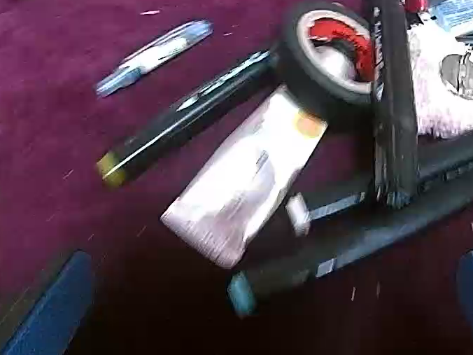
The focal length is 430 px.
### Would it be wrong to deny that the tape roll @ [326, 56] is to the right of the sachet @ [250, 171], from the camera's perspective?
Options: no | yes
yes

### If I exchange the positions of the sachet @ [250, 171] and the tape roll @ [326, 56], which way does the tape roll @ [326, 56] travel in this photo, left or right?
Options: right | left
left

